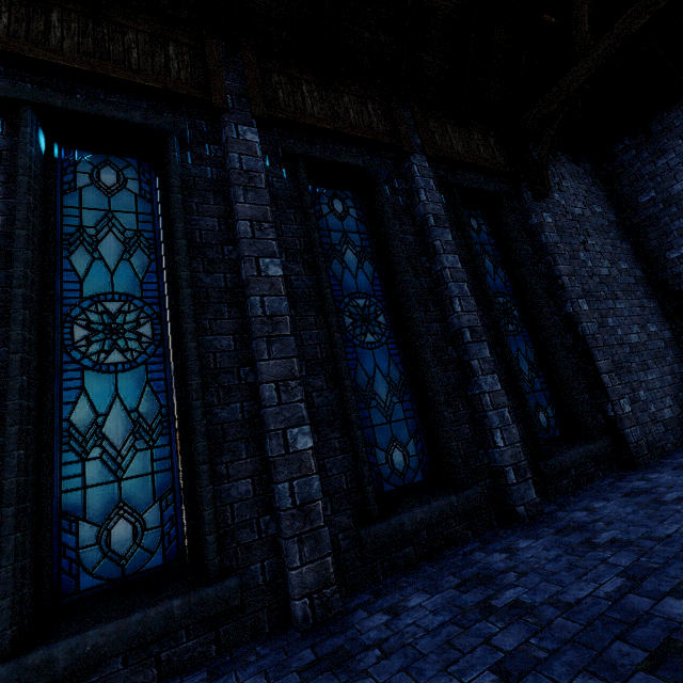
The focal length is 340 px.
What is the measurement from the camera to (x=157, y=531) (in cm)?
314

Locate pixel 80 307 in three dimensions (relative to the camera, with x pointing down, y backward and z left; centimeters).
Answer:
(-34, -346, 264)

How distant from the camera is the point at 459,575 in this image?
3.34 m

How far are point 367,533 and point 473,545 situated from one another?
140cm

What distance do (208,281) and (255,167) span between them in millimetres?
1638

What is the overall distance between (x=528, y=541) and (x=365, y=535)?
185 centimetres

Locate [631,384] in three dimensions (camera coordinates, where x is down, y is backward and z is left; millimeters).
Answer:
(818, -6461, -5482)

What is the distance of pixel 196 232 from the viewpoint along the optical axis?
3992 mm

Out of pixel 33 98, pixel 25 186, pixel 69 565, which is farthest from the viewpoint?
pixel 33 98

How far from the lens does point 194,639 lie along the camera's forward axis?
2830 millimetres

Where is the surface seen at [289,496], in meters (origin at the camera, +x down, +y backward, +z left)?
(1.47, -3.24, 0.49)

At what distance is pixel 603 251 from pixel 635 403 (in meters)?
3.55

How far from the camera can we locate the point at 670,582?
255 cm

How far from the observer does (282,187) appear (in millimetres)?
4734

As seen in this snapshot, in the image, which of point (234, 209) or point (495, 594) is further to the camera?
point (234, 209)

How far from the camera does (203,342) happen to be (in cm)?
362

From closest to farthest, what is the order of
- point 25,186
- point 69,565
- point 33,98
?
point 69,565, point 25,186, point 33,98

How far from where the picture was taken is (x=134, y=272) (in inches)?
149

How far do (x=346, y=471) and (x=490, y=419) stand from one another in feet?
7.12

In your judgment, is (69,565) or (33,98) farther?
(33,98)

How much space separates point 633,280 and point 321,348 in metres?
8.09

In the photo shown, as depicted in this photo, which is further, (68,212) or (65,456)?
(68,212)

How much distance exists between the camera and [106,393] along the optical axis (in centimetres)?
332
